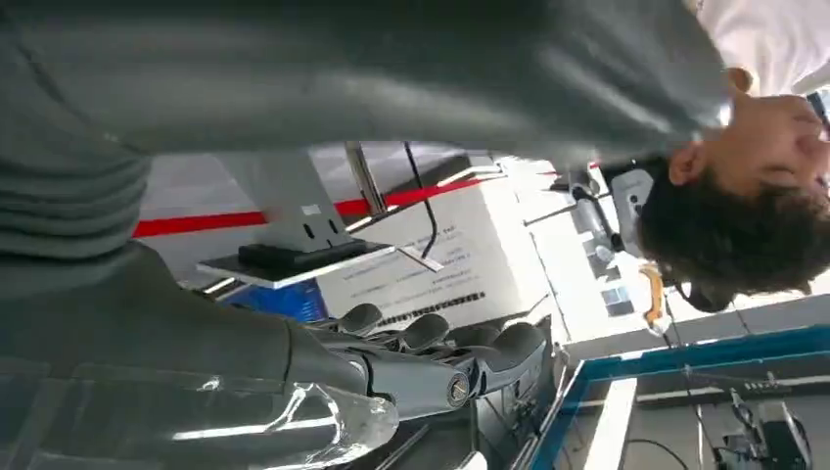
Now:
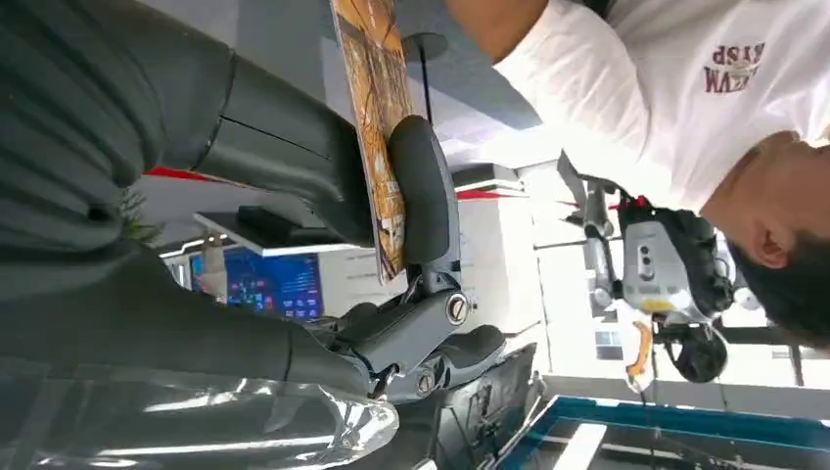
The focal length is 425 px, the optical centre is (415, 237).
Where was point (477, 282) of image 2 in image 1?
[476, 270]
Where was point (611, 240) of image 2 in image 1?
[599, 197]
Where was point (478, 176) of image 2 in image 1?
[455, 168]
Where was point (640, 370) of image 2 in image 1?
[658, 314]
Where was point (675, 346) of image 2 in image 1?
[685, 284]
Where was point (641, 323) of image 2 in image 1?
[647, 269]
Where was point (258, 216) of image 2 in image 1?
[260, 253]
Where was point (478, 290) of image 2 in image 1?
[480, 278]
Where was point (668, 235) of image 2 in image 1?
[652, 180]
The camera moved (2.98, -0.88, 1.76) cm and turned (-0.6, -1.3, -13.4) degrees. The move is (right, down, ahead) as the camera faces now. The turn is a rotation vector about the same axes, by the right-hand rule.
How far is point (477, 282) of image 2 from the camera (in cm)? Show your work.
Match in image 1: (476, 270)
Lens distortion: small
With the camera's turn undone = (476, 270) rotated by (0.6, 1.3, 13.4) degrees = (477, 280)
Disparity in y = 280 - 282 = -2 px, too small to triangulate
Estimated depth ≈ 532.5 cm
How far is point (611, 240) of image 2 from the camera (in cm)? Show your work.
Match in image 1: (599, 197)
Lens distortion: small
With the camera's turn undone = (599, 197) rotated by (0.6, 1.3, 13.4) degrees = (615, 237)
Disparity in x = 615 - 611 = 4 px, too small to triangulate
Estimated depth ≈ 192.8 cm
